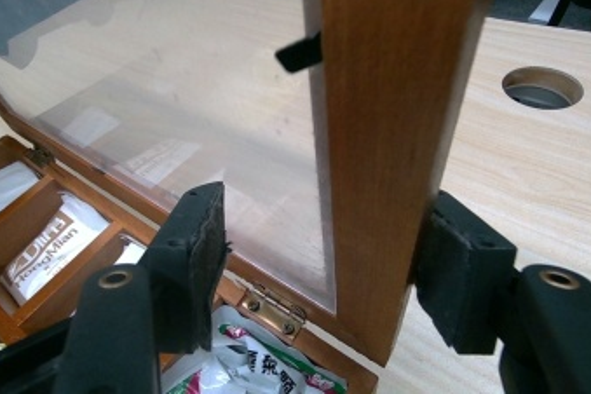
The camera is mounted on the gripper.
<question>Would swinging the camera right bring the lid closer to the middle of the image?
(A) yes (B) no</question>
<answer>B</answer>
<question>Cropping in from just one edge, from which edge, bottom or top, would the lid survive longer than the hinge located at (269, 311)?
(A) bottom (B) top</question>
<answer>A</answer>
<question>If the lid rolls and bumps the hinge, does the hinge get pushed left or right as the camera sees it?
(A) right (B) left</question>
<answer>A</answer>
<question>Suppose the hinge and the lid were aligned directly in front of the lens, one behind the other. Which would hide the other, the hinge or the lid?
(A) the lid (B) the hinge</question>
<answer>A</answer>
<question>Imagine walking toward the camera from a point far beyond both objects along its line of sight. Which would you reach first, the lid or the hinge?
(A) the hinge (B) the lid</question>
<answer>A</answer>
